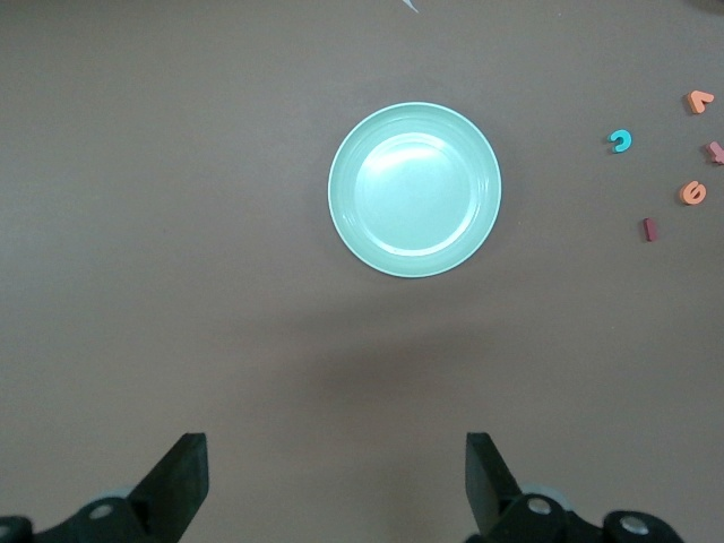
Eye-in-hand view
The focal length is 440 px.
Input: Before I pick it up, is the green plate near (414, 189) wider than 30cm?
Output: No.
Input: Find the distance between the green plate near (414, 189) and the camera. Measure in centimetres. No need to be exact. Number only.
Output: 52
